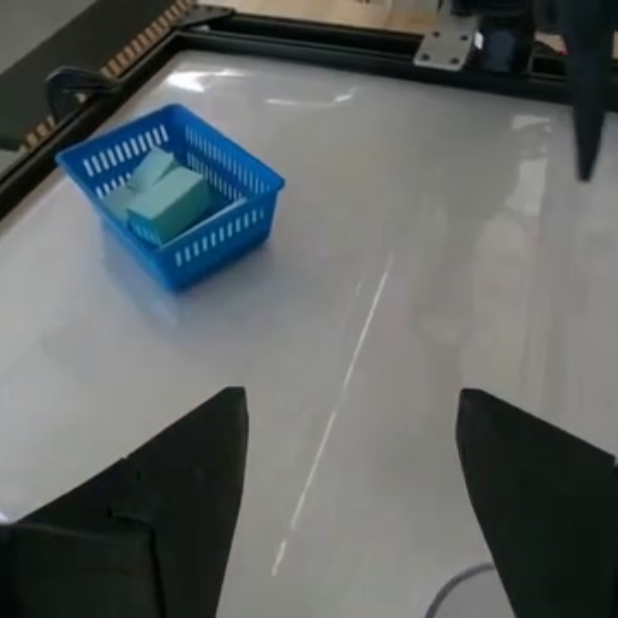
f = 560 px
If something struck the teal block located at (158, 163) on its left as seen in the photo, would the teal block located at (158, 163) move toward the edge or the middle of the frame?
the middle
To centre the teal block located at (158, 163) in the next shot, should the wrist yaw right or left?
left
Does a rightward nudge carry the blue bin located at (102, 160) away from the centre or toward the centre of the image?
toward the centre
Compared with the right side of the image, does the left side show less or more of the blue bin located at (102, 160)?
more
